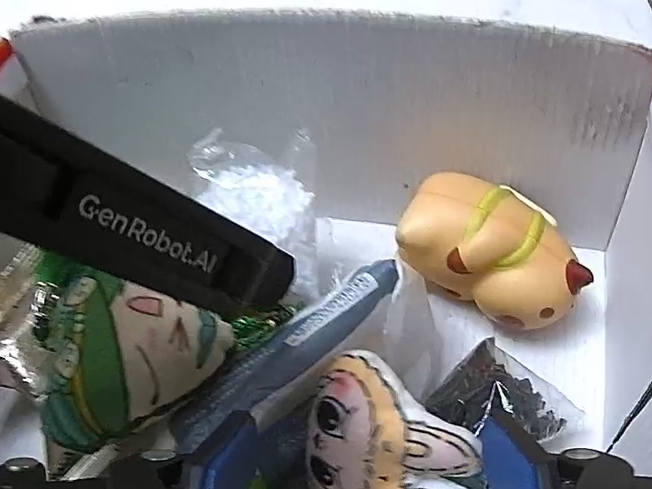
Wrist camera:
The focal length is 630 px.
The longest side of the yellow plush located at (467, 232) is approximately 73 millimetres.
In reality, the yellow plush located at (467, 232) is 44 millimetres wide.
